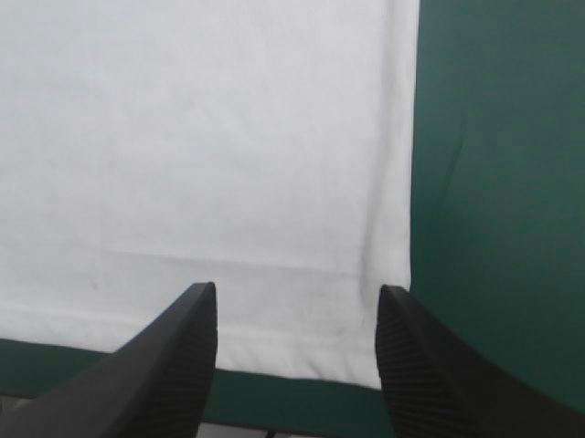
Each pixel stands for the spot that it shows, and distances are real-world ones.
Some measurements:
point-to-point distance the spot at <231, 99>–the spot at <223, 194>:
46 mm
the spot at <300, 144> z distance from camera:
210 mm
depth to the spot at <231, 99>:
213 mm
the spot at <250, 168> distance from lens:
217 mm
